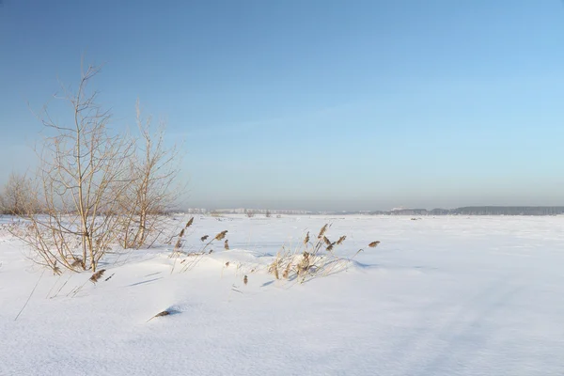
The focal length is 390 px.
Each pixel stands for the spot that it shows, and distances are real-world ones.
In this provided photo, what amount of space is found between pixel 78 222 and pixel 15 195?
795mm

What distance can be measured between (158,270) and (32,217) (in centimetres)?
133

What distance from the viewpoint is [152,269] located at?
3.79 metres

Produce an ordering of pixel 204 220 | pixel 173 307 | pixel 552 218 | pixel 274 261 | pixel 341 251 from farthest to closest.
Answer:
pixel 552 218
pixel 204 220
pixel 341 251
pixel 274 261
pixel 173 307

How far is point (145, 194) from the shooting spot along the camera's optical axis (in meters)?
5.95

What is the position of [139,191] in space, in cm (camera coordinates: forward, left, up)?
(570, 210, -5)

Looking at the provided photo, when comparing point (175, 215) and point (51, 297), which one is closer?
point (51, 297)

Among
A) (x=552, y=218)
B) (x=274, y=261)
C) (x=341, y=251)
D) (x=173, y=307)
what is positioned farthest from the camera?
(x=552, y=218)

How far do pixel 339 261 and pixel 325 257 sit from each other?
17 cm

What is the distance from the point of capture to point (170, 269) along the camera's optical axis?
12.4ft

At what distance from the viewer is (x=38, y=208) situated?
3971 millimetres

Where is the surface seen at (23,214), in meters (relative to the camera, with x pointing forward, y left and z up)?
(4.01, 2.69, -0.28)

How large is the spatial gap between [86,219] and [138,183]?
6.70 ft

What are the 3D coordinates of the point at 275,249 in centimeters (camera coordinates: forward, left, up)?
(662, 10, -106)

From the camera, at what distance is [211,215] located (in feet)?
92.9

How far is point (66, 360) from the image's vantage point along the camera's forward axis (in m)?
1.75

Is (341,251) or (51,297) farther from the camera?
(341,251)

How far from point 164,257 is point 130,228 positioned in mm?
1805

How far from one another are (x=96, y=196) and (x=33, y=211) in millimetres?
589

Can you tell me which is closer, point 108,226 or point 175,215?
point 108,226

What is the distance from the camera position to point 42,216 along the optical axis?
4.58 meters

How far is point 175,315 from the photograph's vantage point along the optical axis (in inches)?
95.9

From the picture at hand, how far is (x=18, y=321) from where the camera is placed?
7.73 feet
